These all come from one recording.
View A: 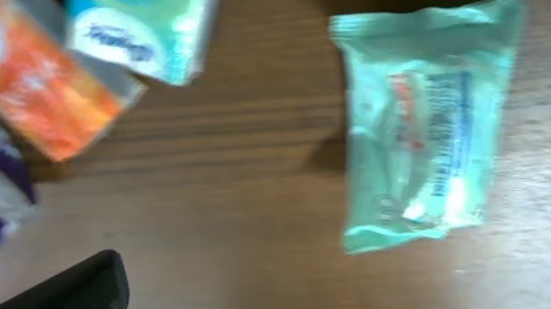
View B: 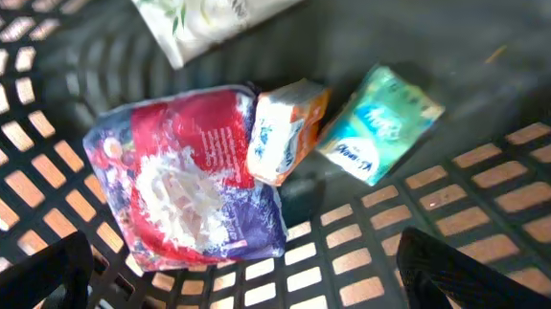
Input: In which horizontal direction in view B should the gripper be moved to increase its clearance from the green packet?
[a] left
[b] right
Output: [a] left
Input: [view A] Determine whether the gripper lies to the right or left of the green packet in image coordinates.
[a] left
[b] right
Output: [a] left
